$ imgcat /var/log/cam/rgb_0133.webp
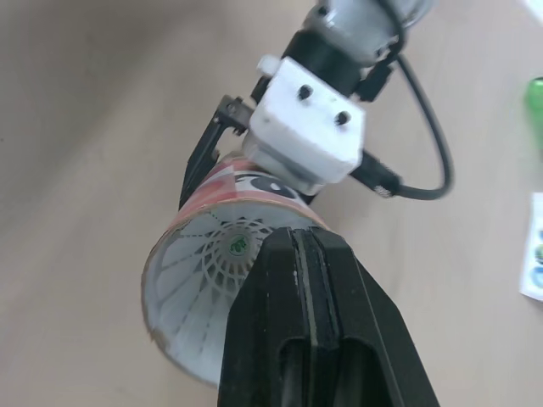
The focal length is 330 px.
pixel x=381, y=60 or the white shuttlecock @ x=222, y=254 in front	the white shuttlecock @ x=222, y=254
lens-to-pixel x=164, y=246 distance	11 cm
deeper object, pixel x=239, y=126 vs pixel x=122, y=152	pixel x=122, y=152
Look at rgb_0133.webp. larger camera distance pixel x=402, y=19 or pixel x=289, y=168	pixel x=402, y=19
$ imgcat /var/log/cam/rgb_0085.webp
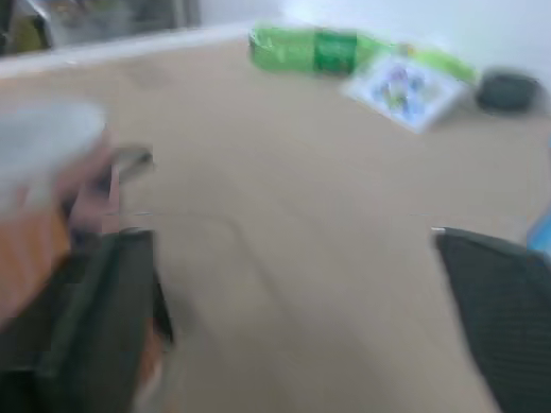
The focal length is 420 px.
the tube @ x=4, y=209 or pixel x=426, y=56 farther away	pixel x=426, y=56
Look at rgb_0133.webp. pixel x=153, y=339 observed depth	11 cm
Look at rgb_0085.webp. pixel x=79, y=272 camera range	7 cm
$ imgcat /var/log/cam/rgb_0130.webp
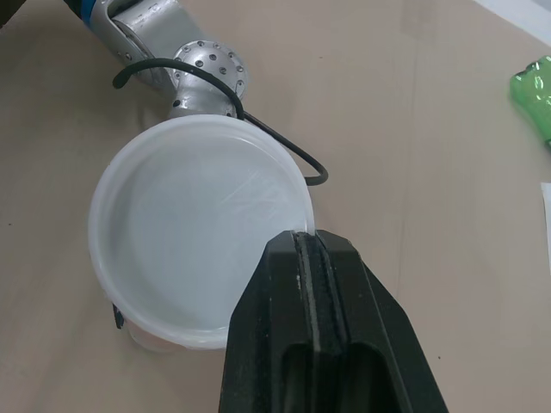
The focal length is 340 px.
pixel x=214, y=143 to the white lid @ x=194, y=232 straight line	3 cm
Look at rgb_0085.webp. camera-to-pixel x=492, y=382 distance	8 cm
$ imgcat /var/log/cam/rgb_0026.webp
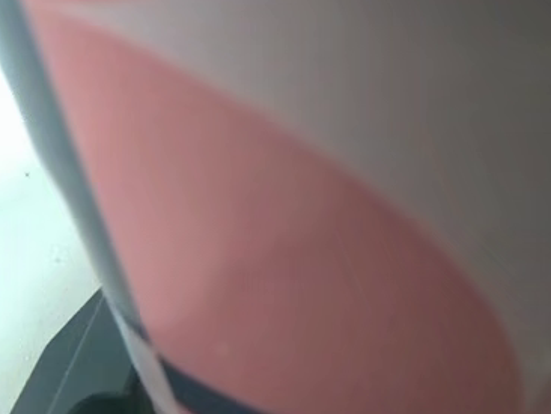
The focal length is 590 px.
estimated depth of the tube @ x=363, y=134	4 cm
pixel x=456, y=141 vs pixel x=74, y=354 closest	pixel x=456, y=141
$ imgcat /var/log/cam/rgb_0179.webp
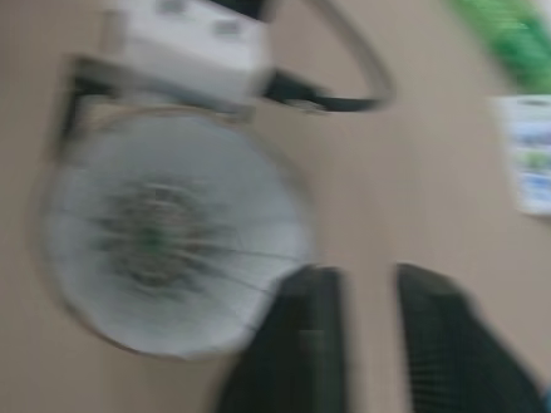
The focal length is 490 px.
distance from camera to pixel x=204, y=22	17 cm
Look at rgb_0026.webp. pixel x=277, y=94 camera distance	4 cm
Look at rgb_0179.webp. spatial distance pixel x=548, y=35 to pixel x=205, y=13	53 cm
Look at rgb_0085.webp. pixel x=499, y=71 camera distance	58 cm
